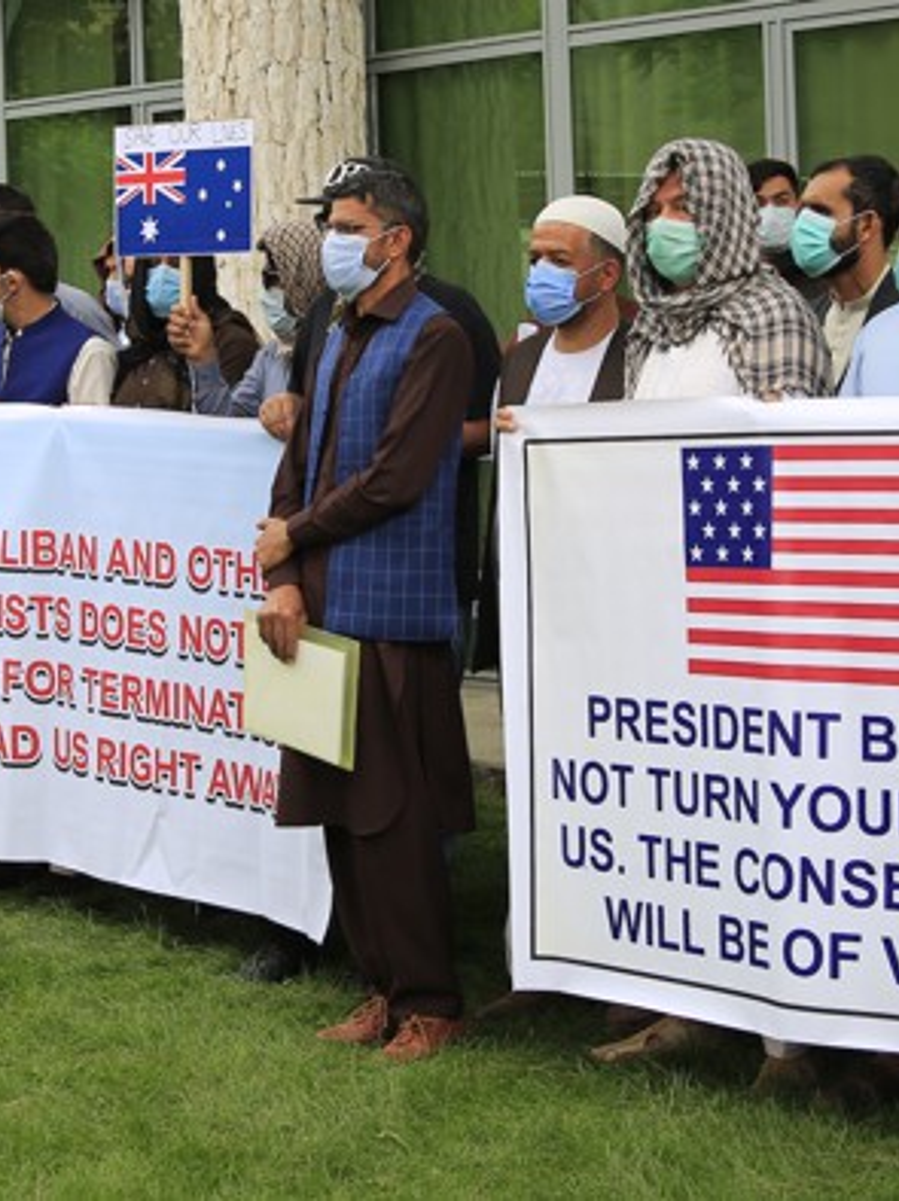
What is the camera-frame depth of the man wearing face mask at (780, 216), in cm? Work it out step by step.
Edges: (773, 157), (795, 288)
Actual span parallel to the image plane ≈ 37.7 cm
Span in pixels = √((795 - 773)² + (288 - 157)²) = 133 px
Focal length ≈ 2820 px
Distance from the camera = focal length · actual span / span in pixels = 2820 · 37.7 / 133 = 799.4 cm
